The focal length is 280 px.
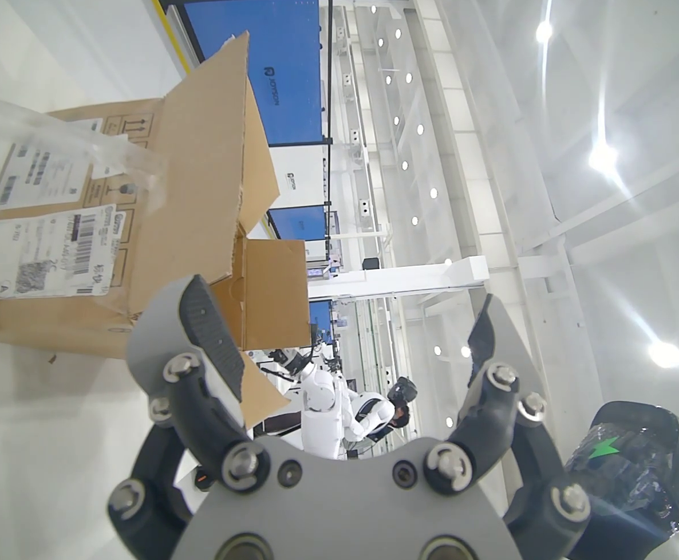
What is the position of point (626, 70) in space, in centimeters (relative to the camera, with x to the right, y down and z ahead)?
(323.5, -238.2, 259.0)

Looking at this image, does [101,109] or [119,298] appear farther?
[101,109]

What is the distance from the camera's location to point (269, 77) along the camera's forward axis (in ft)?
7.62

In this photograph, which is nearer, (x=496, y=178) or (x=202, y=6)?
(x=202, y=6)

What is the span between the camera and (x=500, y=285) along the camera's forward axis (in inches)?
183.46

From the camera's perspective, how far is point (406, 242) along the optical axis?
665.9 centimetres

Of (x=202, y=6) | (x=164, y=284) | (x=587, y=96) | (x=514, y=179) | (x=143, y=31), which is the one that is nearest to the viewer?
(x=164, y=284)

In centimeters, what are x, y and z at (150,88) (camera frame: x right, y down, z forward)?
(-112.6, -113.8, 157.7)

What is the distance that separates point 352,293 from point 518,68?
4.76 metres

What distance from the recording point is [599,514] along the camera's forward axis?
326 millimetres

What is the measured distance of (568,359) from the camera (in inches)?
158.90

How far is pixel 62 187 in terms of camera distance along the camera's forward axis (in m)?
0.24

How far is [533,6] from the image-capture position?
11.286ft

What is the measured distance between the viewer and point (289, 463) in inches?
2.38

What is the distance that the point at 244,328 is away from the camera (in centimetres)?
49.8

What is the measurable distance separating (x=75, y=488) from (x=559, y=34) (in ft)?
18.49

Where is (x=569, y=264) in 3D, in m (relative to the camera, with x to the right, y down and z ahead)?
(3.414, -0.233, 3.846)

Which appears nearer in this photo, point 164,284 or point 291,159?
point 164,284

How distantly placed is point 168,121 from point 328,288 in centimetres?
572.9

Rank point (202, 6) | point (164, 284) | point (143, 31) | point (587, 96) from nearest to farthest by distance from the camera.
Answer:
point (164, 284) → point (143, 31) → point (202, 6) → point (587, 96)

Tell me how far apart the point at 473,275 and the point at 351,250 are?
2.86 meters

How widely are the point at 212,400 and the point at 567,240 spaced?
5.12 meters

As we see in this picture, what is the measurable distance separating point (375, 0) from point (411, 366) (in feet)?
26.92
